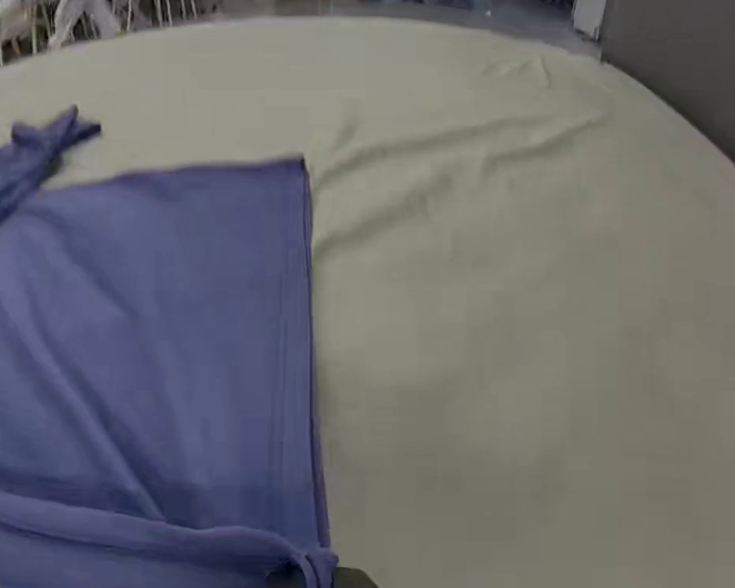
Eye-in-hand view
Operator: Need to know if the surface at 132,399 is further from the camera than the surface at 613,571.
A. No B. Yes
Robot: B
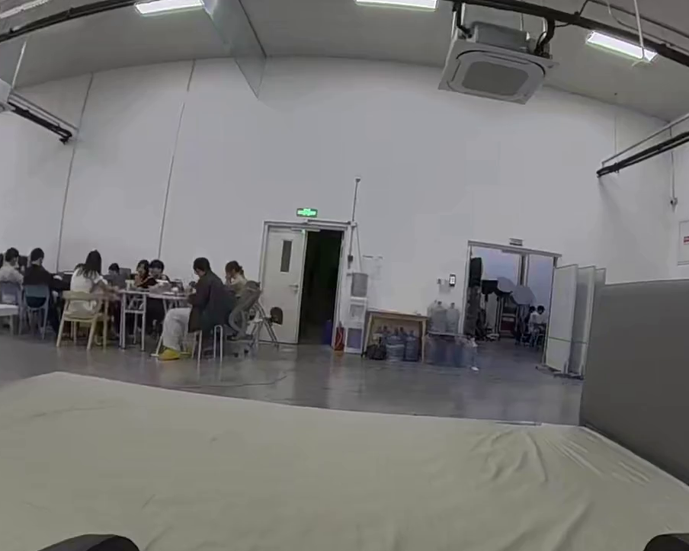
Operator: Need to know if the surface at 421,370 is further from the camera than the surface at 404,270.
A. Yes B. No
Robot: B
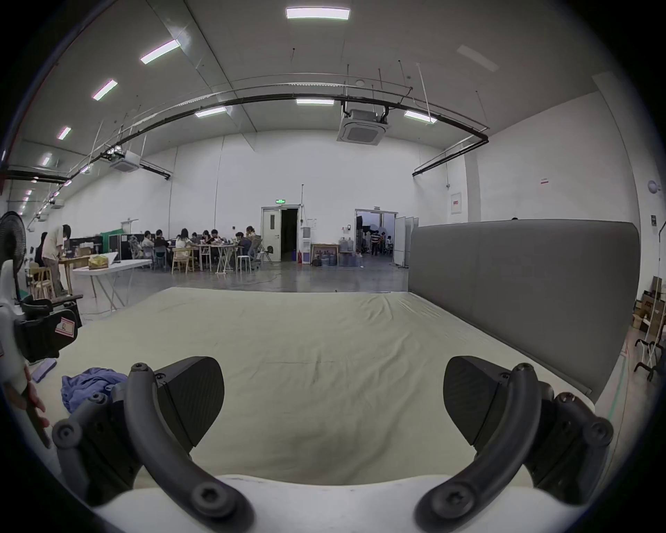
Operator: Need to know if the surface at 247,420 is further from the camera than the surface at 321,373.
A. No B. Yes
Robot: A
